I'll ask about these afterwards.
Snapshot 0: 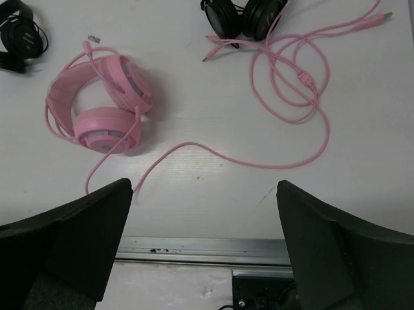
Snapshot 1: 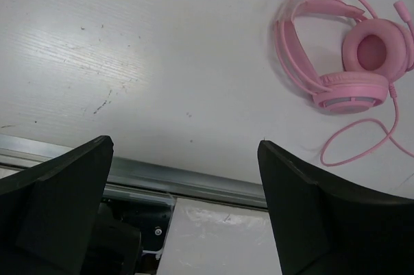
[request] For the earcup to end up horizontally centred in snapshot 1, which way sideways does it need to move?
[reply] left
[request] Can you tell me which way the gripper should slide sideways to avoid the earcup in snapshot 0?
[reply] right
